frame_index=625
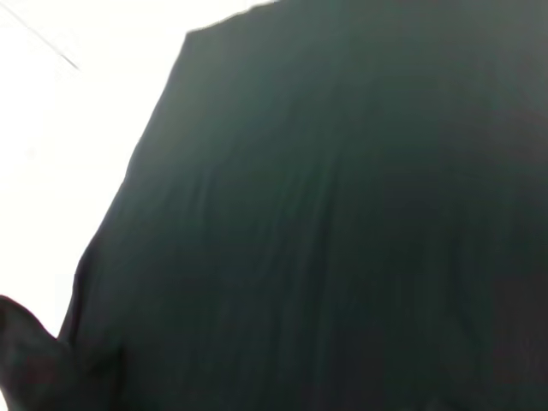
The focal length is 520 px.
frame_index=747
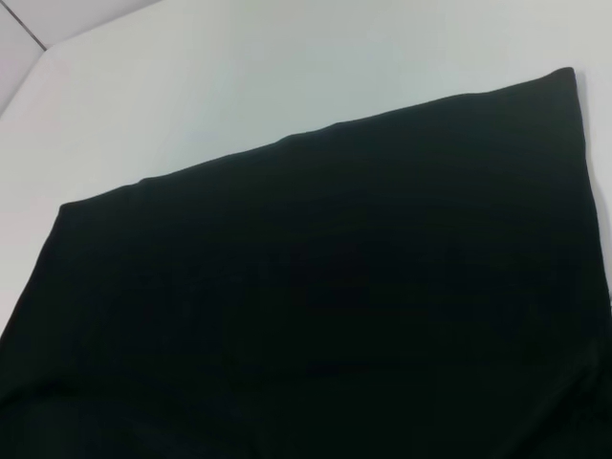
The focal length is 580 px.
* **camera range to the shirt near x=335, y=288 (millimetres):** 410
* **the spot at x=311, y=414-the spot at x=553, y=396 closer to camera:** spot at x=553, y=396
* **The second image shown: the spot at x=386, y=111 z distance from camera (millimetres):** 505
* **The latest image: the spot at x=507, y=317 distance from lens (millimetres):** 339
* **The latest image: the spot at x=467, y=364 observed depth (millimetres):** 333
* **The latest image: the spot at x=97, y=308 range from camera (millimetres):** 517
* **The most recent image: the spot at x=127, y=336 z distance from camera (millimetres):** 476
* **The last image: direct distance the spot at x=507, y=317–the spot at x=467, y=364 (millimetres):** 36
